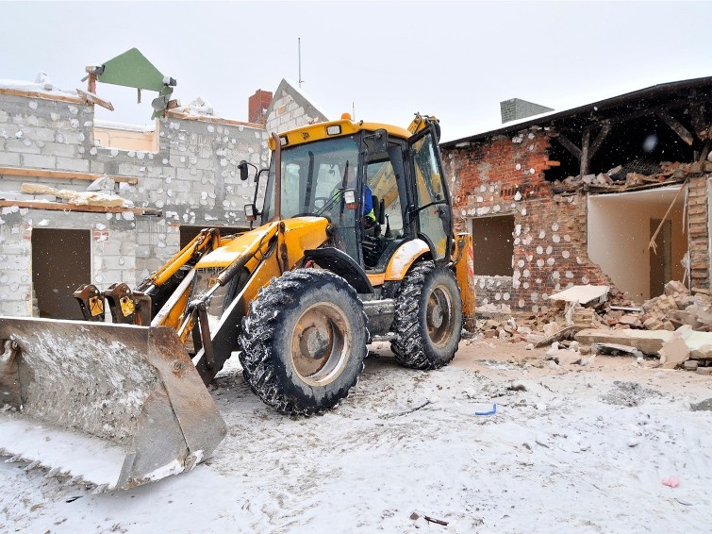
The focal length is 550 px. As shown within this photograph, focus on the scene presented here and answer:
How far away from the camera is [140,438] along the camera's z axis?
3.12 metres

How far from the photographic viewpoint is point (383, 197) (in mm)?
6358

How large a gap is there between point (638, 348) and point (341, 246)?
13.6 feet

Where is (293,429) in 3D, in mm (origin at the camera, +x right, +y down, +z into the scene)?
(-479, 1250, 4224)

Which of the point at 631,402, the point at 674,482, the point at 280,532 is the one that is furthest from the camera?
the point at 631,402

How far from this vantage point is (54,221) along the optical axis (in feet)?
29.1

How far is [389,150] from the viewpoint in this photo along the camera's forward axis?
20.7 feet

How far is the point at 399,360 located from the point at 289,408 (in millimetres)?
2375

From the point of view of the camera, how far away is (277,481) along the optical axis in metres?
3.33

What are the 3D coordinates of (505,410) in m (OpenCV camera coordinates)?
(1.27, 1.23, 4.75)

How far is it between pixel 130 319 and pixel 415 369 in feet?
11.0

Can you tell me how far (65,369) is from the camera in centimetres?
417

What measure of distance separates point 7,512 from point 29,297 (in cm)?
655

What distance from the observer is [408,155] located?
21.0ft

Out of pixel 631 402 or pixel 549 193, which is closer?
pixel 631 402

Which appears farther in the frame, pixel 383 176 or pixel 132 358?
pixel 383 176

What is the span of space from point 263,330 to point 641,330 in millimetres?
5928

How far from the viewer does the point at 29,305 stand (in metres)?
8.69

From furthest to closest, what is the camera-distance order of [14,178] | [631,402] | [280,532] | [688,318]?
[14,178] > [688,318] > [631,402] > [280,532]

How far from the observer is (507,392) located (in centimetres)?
541

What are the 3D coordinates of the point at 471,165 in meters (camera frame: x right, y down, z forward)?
(2.54, -2.24, 12.25)

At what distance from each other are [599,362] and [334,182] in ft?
13.1
